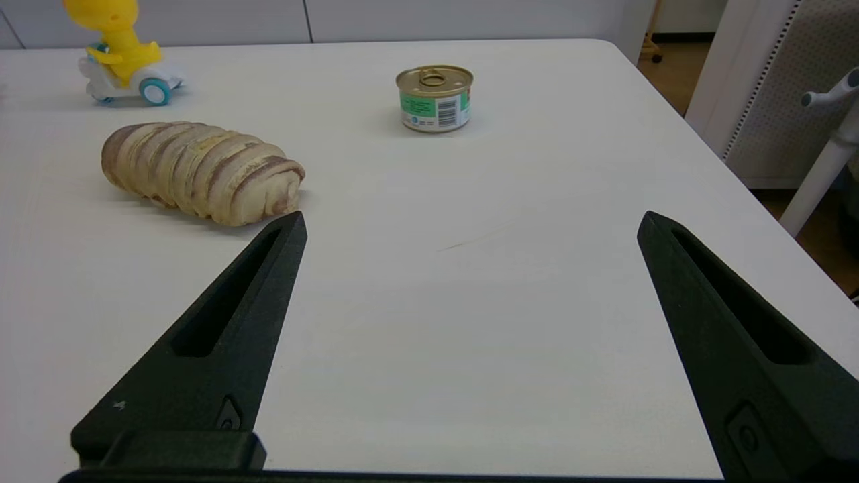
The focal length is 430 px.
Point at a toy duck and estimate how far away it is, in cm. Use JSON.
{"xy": [117, 54], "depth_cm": 42.2}
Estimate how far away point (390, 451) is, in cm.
21.8
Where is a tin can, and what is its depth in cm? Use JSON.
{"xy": [433, 98], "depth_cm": 37.6}
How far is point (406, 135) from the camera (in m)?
0.409
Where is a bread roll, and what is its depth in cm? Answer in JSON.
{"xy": [202, 170], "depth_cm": 29.7}
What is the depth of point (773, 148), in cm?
127.3
